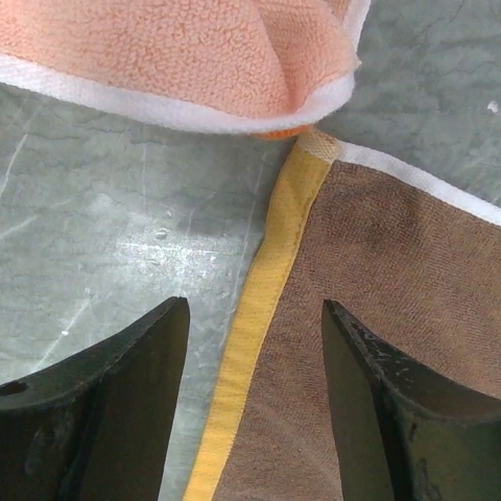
TCP-closest the yellow hem or the cloth at (232, 67):
the yellow hem
